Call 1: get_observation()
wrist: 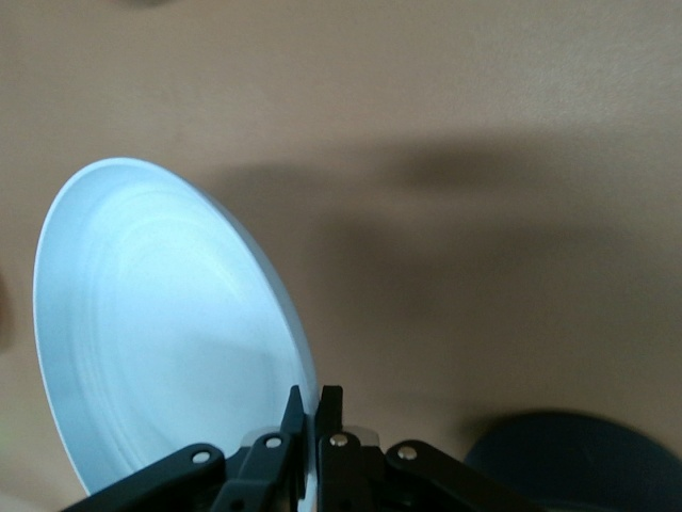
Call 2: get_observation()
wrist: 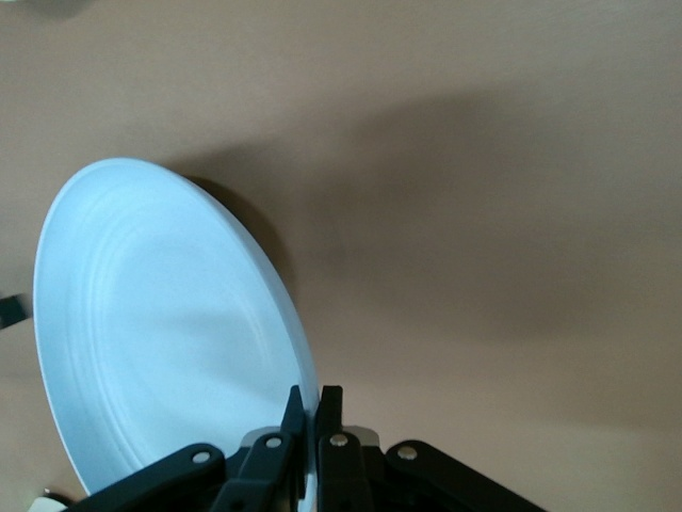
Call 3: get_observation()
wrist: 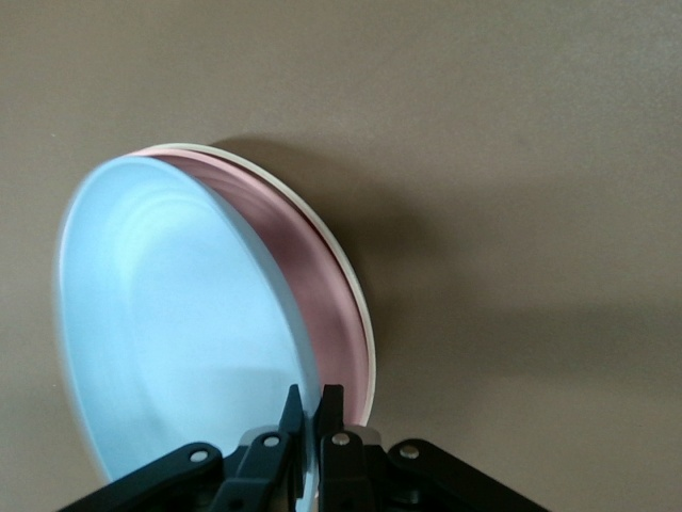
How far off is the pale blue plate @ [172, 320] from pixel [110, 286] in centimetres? approx. 4.5 cm
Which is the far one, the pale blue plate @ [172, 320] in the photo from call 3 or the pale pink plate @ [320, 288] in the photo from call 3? the pale blue plate
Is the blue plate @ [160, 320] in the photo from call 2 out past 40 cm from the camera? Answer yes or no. no
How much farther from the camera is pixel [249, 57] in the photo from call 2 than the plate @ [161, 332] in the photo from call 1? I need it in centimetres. 9.6 cm
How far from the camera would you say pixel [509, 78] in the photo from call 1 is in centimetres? approx. 23.1 cm
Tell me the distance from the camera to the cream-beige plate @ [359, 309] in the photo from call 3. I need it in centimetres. approx. 18.7 cm
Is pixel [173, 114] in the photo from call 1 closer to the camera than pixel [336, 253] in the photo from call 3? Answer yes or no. no
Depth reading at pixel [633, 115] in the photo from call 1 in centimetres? approx. 21.3 cm
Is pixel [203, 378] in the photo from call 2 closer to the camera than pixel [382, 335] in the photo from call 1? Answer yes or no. yes
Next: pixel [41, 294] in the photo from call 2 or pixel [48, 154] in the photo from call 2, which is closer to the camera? pixel [41, 294] in the photo from call 2
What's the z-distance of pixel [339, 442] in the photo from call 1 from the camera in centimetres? approx. 11.6 cm
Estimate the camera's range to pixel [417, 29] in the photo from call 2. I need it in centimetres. approx. 27.7 cm
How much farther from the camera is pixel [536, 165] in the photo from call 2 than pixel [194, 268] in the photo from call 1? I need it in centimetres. 8.8 cm
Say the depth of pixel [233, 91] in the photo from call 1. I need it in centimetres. approx. 30.3 cm
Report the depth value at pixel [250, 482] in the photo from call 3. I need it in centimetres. approx. 9.2 cm
